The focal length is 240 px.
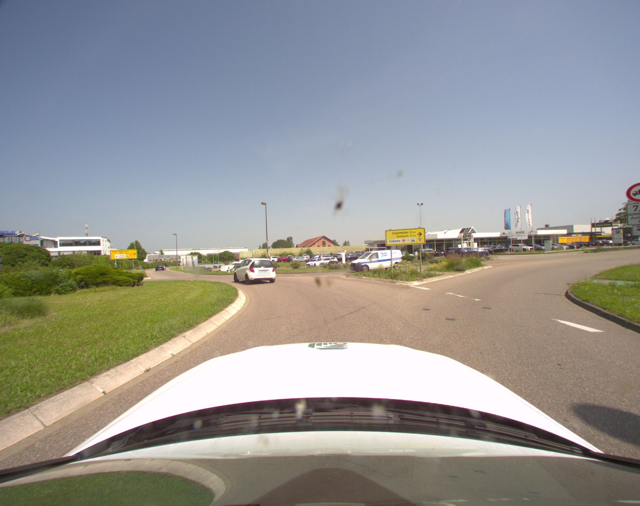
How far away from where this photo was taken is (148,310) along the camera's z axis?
20.6 ft

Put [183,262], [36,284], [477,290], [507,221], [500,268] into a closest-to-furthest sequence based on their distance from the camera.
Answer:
[477,290], [36,284], [500,268], [507,221], [183,262]

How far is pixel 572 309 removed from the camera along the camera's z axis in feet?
20.3

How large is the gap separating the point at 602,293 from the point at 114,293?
17624 millimetres

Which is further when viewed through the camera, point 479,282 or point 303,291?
point 479,282

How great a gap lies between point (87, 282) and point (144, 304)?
26.8 feet

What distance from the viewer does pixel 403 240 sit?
1511cm

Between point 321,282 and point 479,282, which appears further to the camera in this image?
point 321,282

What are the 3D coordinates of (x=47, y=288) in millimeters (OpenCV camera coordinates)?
(-12435, 1625, 10760)

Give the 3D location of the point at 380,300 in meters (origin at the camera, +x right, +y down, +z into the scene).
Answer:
(1.90, 1.61, 8.08)

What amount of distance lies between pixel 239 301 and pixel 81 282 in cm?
1017

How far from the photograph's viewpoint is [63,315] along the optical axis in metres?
5.72

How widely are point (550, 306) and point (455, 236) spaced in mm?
54507

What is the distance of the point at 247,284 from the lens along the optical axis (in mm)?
13843

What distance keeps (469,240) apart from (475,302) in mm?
56032

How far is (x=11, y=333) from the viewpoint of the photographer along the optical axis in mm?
4275

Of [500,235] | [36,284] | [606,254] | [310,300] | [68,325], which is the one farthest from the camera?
[500,235]

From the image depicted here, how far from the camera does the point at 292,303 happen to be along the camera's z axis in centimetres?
779

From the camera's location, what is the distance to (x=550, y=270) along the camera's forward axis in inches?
622

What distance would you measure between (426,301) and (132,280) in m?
15.4

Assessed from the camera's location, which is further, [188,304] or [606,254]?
[606,254]

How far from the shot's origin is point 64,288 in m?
11.3

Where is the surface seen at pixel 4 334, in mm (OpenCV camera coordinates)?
(-5689, 1451, 4255)
